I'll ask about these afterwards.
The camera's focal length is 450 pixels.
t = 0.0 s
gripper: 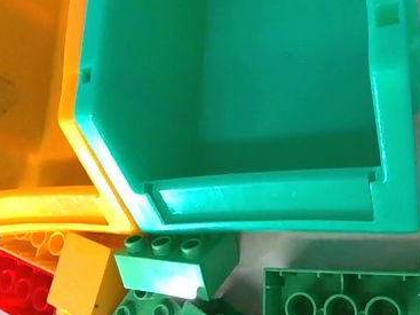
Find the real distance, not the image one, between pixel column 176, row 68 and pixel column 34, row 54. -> approximately 0.13 m
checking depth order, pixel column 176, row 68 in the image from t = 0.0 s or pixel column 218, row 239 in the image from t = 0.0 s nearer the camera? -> pixel column 218, row 239 in the image from t = 0.0 s
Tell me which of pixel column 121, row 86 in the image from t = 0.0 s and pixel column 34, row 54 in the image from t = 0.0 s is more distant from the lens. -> pixel column 34, row 54 in the image from t = 0.0 s
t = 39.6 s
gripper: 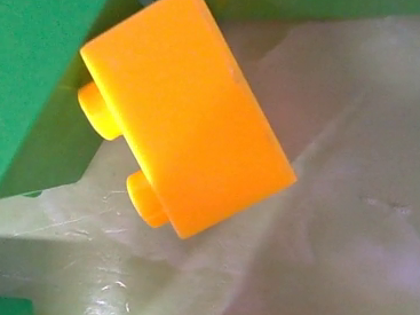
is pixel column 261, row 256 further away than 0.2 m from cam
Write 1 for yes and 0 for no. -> 0
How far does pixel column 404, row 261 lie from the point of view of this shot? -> approximately 0.09 m
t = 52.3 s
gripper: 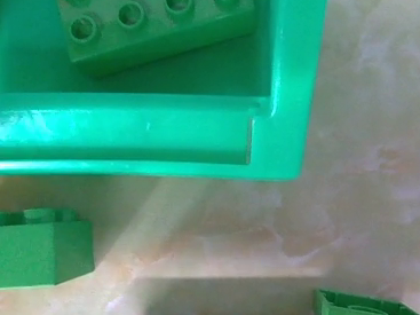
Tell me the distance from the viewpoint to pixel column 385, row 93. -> approximately 0.16 m
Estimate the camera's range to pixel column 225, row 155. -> approximately 0.13 m
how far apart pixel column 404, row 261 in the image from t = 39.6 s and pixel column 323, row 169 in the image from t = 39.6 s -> approximately 0.03 m
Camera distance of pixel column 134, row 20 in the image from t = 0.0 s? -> approximately 0.20 m
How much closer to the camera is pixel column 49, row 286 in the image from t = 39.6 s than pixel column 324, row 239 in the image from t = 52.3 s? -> 0.06 m
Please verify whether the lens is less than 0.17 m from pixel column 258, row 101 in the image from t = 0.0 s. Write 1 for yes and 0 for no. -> 0
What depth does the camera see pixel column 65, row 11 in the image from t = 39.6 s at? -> approximately 0.07 m
